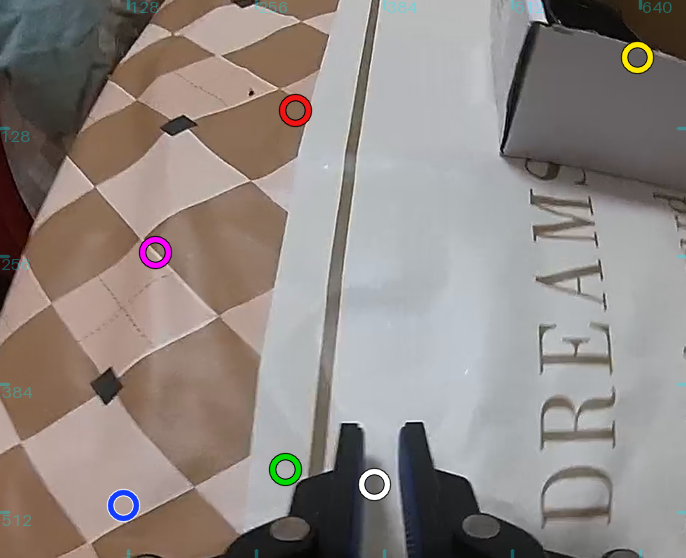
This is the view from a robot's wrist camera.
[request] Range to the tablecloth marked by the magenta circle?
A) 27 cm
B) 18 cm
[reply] B
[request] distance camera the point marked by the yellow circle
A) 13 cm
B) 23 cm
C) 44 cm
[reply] A
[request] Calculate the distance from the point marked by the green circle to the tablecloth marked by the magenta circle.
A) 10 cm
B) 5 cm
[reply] A
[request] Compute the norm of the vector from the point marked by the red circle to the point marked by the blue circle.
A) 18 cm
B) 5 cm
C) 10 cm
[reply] A
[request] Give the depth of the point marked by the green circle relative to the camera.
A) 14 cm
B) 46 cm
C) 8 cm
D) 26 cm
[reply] A
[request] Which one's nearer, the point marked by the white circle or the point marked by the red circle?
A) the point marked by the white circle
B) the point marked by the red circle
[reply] A
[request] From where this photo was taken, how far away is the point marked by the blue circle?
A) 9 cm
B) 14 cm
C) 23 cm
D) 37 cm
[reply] B
